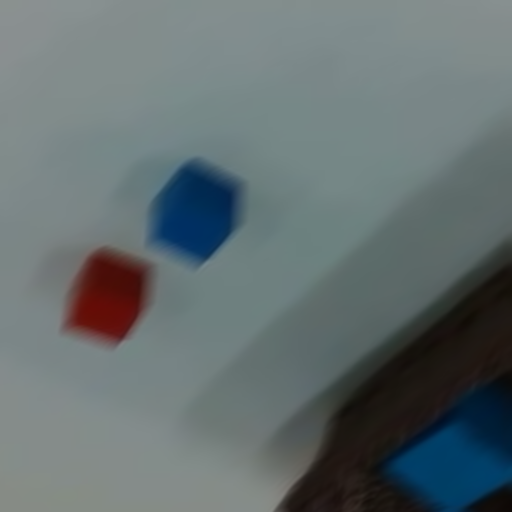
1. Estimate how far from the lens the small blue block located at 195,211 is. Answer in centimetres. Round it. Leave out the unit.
48
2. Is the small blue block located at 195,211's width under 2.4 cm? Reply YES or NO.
NO
